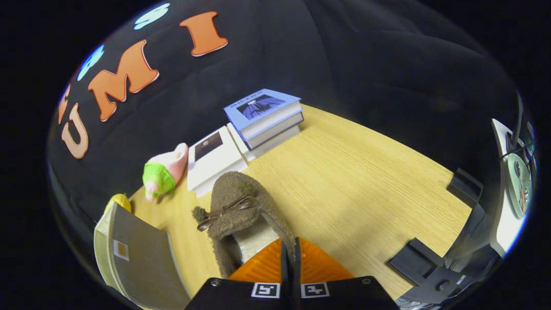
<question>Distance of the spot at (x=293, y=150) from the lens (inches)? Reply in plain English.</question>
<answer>From the lens, the spot at (x=293, y=150) is about 15.0 inches away.</answer>
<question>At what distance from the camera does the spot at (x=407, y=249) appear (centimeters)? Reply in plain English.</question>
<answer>Seen from the camera, the spot at (x=407, y=249) lies at a depth of 12.1 centimeters.</answer>
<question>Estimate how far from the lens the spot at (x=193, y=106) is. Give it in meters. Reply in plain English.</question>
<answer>The camera is separated from the spot at (x=193, y=106) by 0.640 meters.</answer>
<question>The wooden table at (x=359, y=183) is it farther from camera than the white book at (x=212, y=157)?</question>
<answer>no</answer>
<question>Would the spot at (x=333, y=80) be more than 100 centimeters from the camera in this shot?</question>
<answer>no</answer>
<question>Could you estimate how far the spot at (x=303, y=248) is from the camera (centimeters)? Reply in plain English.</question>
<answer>From where the picture was taken, the spot at (x=303, y=248) is about 11.2 centimeters away.</answer>
